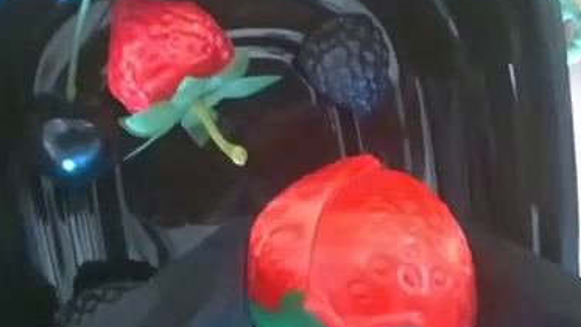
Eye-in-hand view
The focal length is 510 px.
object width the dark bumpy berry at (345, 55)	2.6 centimeters
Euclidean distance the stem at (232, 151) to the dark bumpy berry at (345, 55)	3.9 centimeters
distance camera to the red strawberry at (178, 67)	12.2 centimeters
